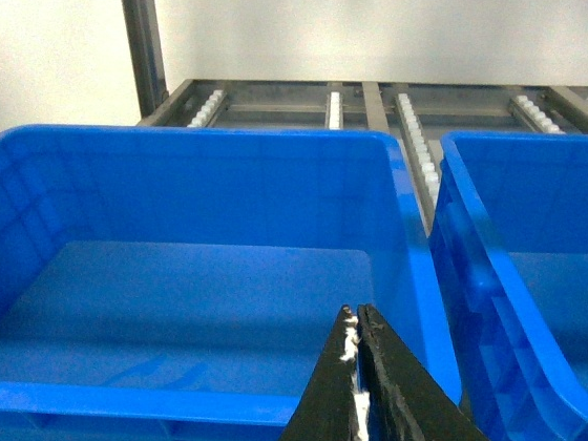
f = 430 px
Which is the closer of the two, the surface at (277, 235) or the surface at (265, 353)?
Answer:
The surface at (265, 353) is nearer the lens.
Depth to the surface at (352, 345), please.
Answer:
It's roughly 0.082 meters from the lens.
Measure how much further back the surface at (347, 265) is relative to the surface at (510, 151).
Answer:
0.068 meters more distance.
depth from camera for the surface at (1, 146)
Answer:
I'd say 0.462 meters.
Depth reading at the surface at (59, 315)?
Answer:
Somewhere near 0.468 meters.
